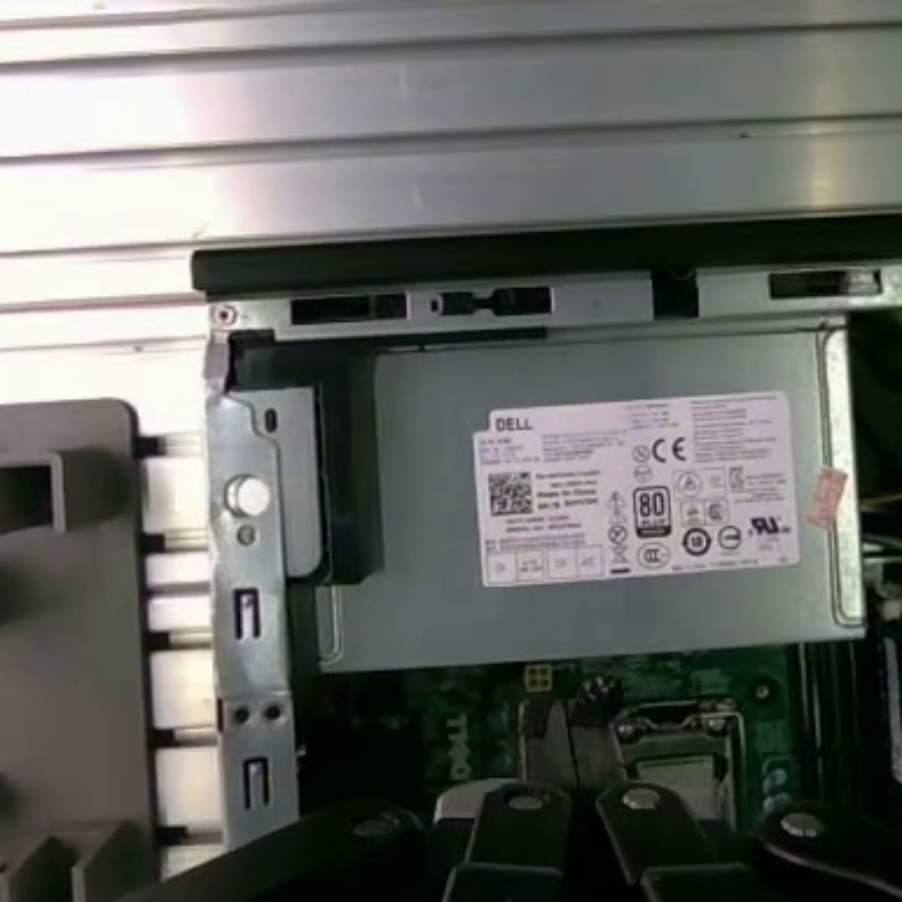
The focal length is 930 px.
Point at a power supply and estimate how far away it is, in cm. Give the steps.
Location: (594, 505)
Endpoints: (380, 504), (828, 479)
Size in the image = sqrt((828 - 380)^2 + (504 - 479)^2) = 449 px
Actual size ≈ 10.9 cm
Depth = focal length * actual size / size in the image = 930 * 10.9 / 449 = 22.6 cm
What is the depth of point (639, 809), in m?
0.114
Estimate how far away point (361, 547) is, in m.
0.217
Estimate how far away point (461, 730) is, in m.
0.363
